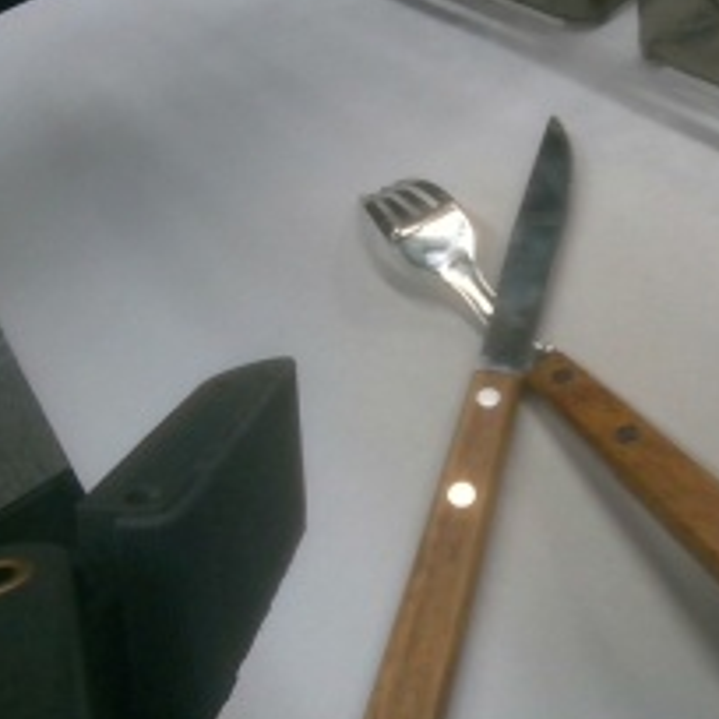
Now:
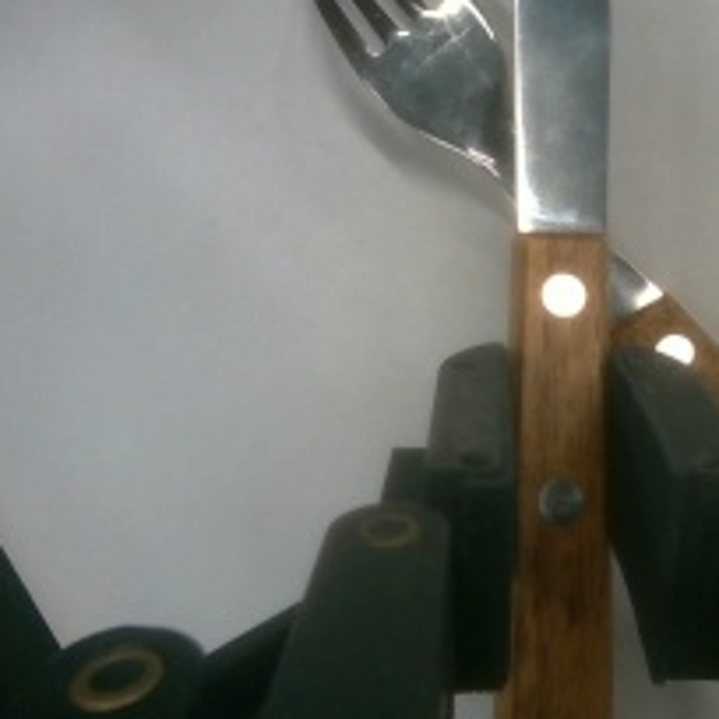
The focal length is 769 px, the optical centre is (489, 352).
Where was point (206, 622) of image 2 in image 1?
hidden
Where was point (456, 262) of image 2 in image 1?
[436, 345]
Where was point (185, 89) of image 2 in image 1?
[276, 260]
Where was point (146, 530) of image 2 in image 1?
hidden
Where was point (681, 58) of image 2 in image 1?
[578, 238]
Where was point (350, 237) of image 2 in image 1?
[371, 334]
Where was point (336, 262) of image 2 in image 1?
[361, 347]
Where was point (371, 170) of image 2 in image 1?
[388, 299]
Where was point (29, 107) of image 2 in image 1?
[176, 271]
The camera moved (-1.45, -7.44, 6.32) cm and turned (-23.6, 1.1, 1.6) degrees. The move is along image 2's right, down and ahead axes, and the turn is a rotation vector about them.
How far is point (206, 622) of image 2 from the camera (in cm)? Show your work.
Same point in image 1: hidden, so can't triangulate
Estimated depth: about 13.3 cm
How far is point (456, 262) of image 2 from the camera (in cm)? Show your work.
Same point in image 1: (436, 345)
Lens distortion: small
Corrected for the turn = (436, 345) rotated by (23.6, -1.1, -1.6) degrees = (410, 9)
Disparity in y = 9 - 262 = -253 px
Pixels from centre = 9 - 352 = -343 px
Depth = (focal length * move down - pixels from centre * move ahead) / disparity = (769 * (-7.44) - (-343) * 6.32) / (-253) = (-5721.36 - (-2167.76)) / (-253) = -3553.6 / (-253) = 14.0 cm
